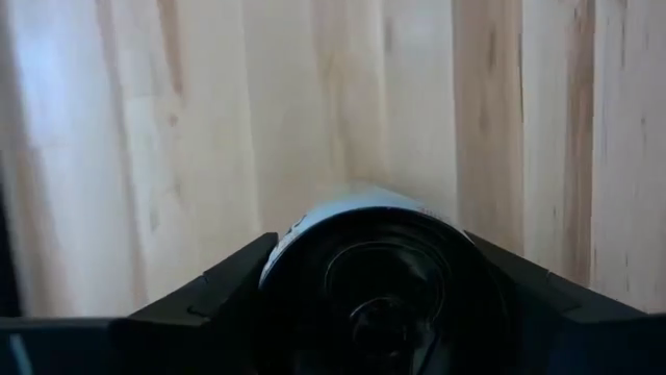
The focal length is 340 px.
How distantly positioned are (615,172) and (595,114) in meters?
0.041

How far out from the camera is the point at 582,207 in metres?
0.222

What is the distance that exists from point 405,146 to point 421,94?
3.5 cm

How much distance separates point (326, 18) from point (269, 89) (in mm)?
59

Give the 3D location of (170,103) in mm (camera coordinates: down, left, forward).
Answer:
(-59, 112, 228)

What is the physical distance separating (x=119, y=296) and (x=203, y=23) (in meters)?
0.202

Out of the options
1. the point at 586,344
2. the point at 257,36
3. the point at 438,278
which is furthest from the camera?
the point at 257,36

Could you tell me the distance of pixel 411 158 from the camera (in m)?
0.224

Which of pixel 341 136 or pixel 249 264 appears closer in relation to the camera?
pixel 249 264

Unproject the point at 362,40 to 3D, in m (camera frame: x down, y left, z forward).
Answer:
(-0.097, -0.018, 0.217)

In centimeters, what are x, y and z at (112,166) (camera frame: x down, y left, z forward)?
(-1.7, 15.6, 23.4)

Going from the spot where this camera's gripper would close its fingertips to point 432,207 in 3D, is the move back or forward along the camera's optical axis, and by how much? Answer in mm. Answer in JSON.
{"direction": "forward", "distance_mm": 117}

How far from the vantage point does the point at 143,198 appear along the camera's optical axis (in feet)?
0.773

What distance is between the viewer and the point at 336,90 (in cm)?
22.2

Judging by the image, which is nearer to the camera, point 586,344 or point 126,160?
point 586,344

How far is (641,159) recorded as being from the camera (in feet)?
0.710

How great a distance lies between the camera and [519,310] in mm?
71

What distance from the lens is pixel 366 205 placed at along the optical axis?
3.00 inches

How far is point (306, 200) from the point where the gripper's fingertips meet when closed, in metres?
0.125

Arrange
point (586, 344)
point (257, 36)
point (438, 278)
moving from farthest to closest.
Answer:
point (257, 36) > point (438, 278) > point (586, 344)

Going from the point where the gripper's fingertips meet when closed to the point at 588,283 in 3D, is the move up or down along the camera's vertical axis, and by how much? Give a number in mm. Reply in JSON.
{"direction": "down", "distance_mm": 44}

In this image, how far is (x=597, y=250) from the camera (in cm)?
22.4

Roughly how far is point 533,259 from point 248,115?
0.216 meters

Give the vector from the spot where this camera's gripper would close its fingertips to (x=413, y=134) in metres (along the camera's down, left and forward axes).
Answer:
(-0.056, -0.042, 0.113)

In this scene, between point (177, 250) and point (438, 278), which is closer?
point (438, 278)

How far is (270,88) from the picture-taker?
0.223 meters

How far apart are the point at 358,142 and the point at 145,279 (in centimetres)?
18.2
